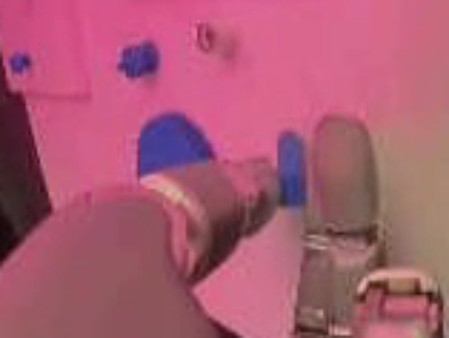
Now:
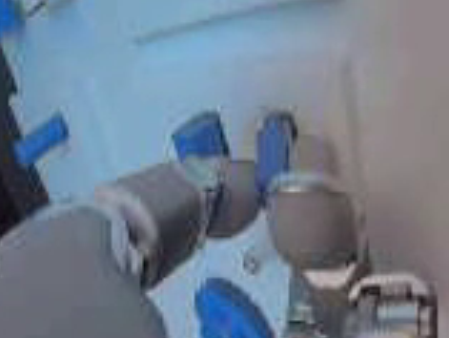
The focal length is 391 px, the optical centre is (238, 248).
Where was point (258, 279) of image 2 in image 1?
[211, 93]
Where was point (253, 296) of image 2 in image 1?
[202, 125]
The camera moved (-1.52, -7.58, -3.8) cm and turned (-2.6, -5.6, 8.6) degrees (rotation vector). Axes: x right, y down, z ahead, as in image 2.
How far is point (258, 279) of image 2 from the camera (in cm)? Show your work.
Match in image 1: (211, 93)
Lens distortion: too large to triangulate
Depth ≈ 20.8 cm
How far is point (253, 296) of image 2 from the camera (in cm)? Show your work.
Match in image 1: (202, 125)
Lens distortion: too large to triangulate
Depth ≈ 22.1 cm
